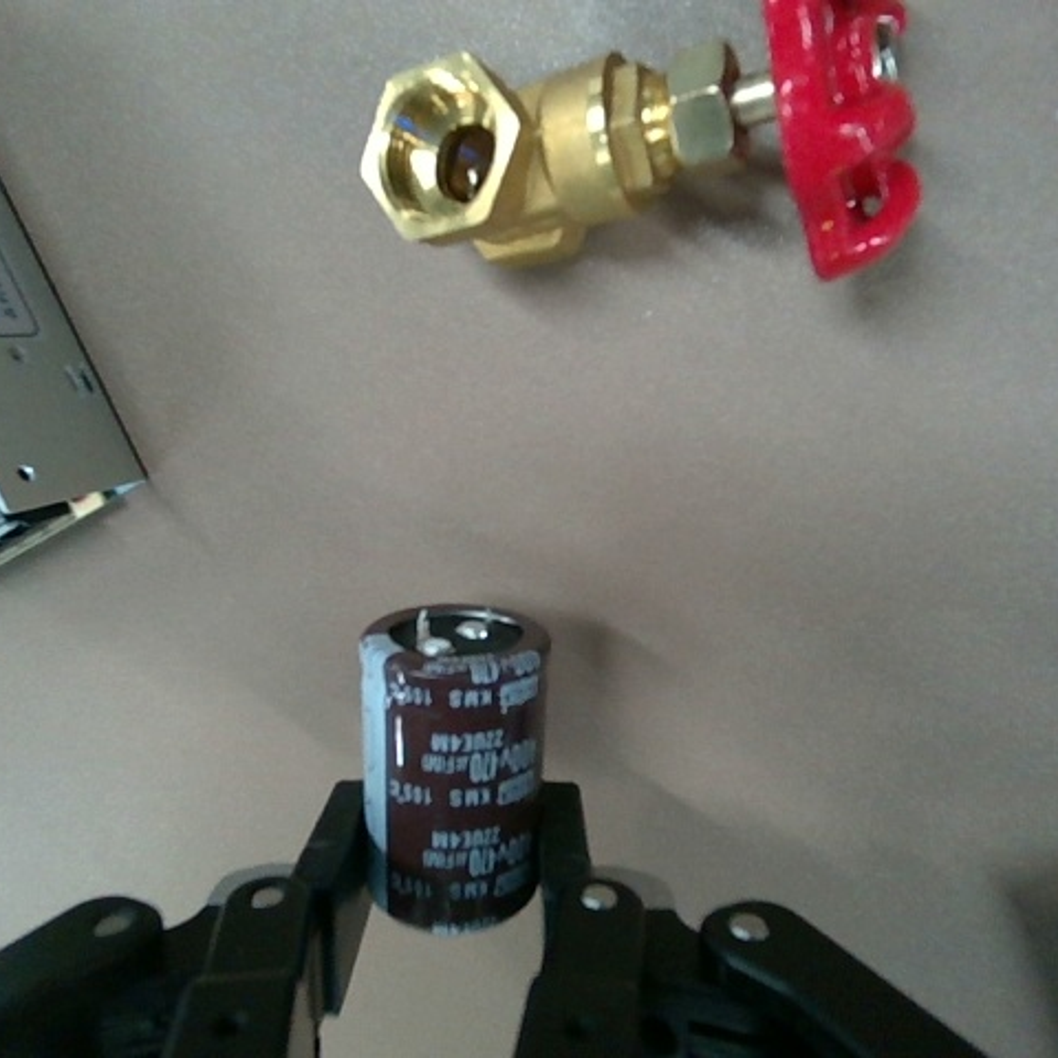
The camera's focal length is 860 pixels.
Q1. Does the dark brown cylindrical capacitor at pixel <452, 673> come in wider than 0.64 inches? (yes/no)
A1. yes

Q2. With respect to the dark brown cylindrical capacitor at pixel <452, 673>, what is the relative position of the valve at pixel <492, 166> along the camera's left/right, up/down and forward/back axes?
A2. 0.2 inches right, 2.9 inches up, 0.4 inches back

